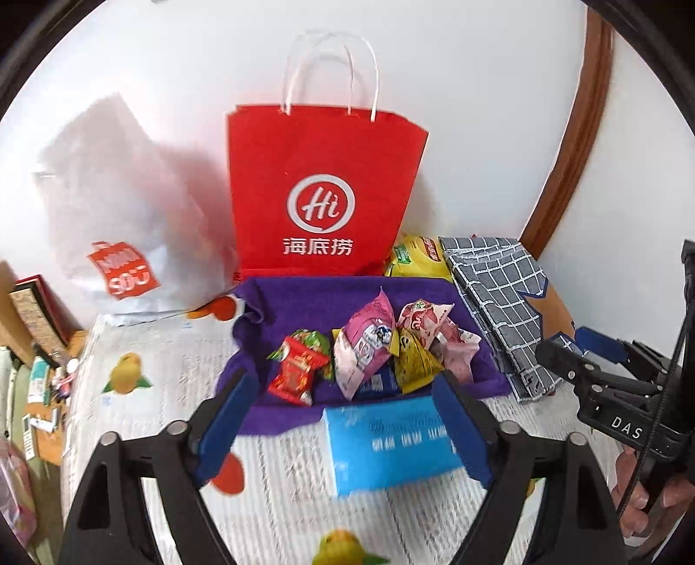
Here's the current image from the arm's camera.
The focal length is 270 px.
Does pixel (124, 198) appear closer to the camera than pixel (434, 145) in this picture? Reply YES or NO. YES
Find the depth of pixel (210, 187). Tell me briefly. Depth: 36.7cm.
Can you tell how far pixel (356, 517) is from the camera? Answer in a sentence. The depth is 20.7cm.
